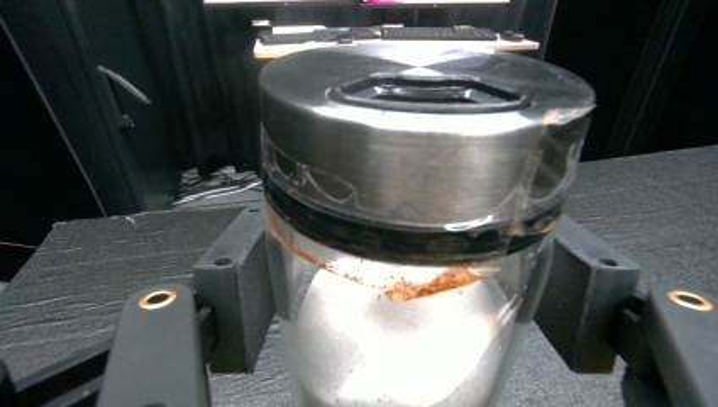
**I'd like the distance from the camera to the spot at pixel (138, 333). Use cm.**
The depth is 6.1 cm.

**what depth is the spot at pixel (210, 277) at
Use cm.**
Roughly 7.3 cm.

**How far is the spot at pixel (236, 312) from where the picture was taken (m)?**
Around 0.075 m.

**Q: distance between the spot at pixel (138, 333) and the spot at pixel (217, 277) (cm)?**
approx 1.6 cm

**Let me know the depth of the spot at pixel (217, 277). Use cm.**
Close to 7.2 cm.

